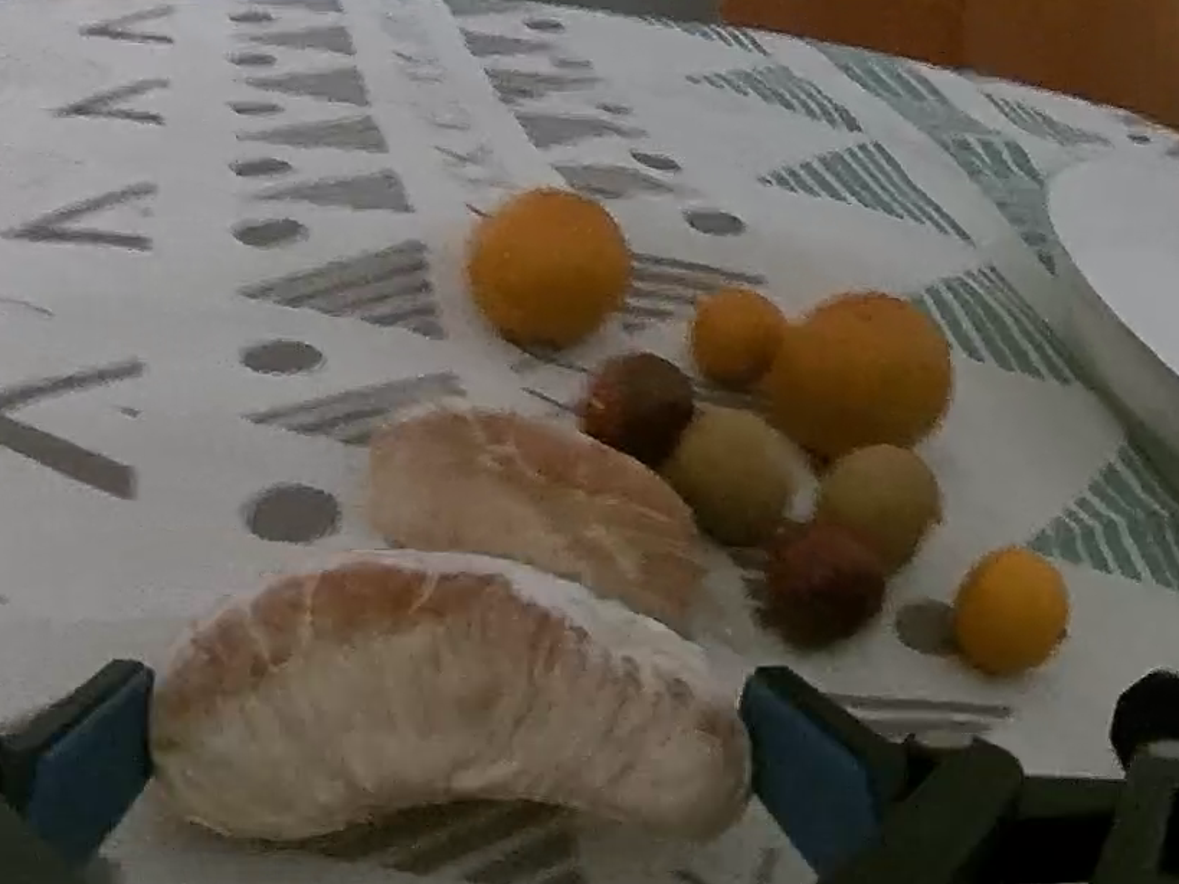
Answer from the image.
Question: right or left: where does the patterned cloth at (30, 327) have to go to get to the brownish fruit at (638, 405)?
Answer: right

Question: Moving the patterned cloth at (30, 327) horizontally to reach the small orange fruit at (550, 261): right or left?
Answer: right

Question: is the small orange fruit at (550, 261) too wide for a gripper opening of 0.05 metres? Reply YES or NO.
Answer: NO

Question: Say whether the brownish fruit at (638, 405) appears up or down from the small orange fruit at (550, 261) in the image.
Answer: down

